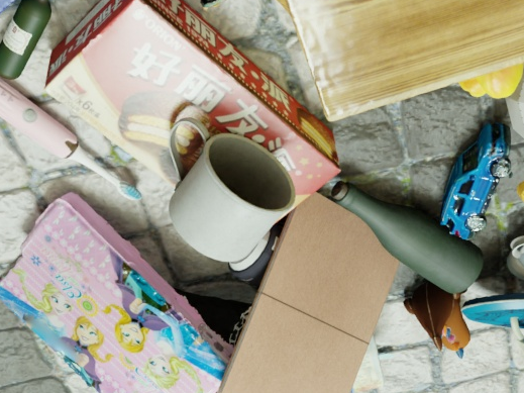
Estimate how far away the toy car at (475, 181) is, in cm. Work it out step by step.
Edges: (504, 123), (451, 234)
Physical span: about 11.3 cm
Span in the image = sqrt((504 - 451)^2 + (234 - 123)^2) = 123 px
Focal length: about 930 px
Depth = focal length * physical span / span in the image = 930 * 11.3 / 123 = 85.4 cm
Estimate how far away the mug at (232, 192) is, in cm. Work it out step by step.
Edges: (266, 149), (197, 252)
Physical span: about 10.0 cm
Span in the image = sqrt((266 - 197)^2 + (252 - 149)^2) = 124 px
Depth = focal length * physical span / span in the image = 930 * 10.0 / 124 = 75.0 cm
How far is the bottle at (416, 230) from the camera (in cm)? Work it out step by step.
Edges: (331, 188), (476, 279)
Physical span: about 16.5 cm
Span in the image = sqrt((476 - 331)^2 + (279 - 188)^2) = 171 px
Depth = focal length * physical span / span in the image = 930 * 16.5 / 171 = 89.7 cm
